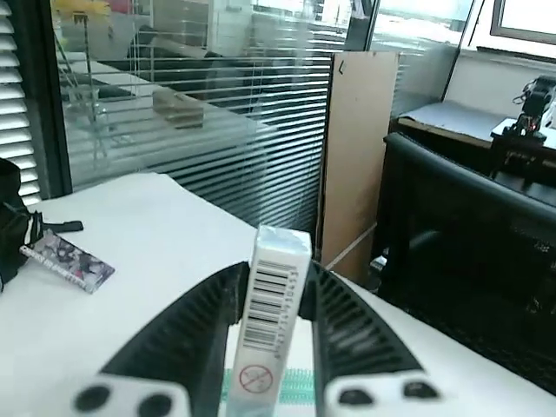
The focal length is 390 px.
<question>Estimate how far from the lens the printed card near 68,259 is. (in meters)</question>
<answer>roughly 0.495 m</answer>
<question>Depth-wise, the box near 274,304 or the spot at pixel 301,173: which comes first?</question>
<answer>the box near 274,304</answer>
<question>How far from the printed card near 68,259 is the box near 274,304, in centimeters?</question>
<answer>roughly 45.3 cm</answer>
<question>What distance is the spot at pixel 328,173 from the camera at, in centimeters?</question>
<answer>roughly 118.8 cm</answer>
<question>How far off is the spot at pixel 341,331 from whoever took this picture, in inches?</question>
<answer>roughly 4.0 in</answer>
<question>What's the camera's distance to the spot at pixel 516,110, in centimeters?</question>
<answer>roughly 171.2 cm</answer>
